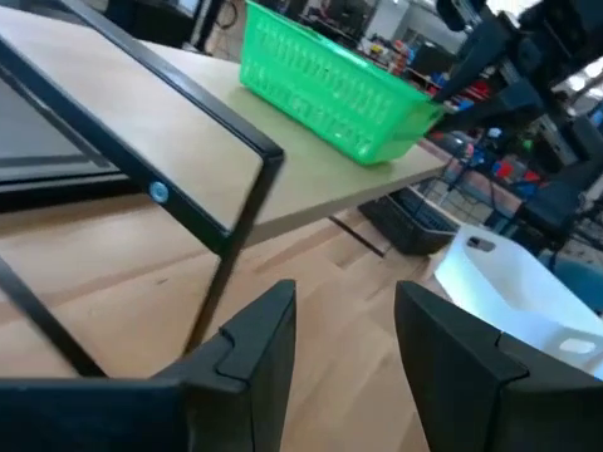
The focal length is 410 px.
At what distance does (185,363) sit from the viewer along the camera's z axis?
2.47 inches

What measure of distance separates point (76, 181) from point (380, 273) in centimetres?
34.9

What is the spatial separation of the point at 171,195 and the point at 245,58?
19.9 centimetres

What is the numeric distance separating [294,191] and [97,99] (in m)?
0.097

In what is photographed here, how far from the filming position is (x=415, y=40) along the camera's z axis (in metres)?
3.353

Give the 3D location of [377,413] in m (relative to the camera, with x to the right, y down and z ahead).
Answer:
(0.059, 0.145, 0.310)

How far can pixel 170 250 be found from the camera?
362 millimetres

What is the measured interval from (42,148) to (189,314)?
0.219 meters

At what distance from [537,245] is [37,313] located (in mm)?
709

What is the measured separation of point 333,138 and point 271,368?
0.242m

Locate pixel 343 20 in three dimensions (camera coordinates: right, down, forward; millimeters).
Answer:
(362, -1760, 3474)

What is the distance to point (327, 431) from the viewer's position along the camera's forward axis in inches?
10.86

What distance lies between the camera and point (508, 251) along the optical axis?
1.982 feet

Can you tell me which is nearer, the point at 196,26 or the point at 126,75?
the point at 126,75

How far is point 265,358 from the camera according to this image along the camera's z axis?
6.6 centimetres

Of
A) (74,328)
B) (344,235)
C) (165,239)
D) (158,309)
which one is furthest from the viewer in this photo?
(344,235)

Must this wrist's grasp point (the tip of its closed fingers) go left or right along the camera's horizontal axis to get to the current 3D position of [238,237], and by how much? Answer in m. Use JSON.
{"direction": "left", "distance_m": 0.036}

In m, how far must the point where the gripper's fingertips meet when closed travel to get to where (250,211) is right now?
0.049

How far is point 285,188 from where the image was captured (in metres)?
0.199

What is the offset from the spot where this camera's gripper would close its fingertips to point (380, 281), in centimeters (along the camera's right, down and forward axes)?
(8.2, 4.8, 38.6)

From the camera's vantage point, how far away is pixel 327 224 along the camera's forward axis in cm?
56.3

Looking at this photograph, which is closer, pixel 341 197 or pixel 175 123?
pixel 175 123

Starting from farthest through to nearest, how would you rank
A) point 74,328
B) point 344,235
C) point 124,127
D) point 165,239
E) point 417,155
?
point 344,235, point 417,155, point 165,239, point 74,328, point 124,127

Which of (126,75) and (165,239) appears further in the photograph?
(165,239)

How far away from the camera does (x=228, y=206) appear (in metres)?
0.158

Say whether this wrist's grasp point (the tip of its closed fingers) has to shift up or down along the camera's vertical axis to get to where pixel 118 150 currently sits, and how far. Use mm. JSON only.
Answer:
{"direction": "up", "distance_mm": 50}

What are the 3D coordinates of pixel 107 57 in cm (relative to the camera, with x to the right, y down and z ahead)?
(-10.9, -9.5, 23.3)
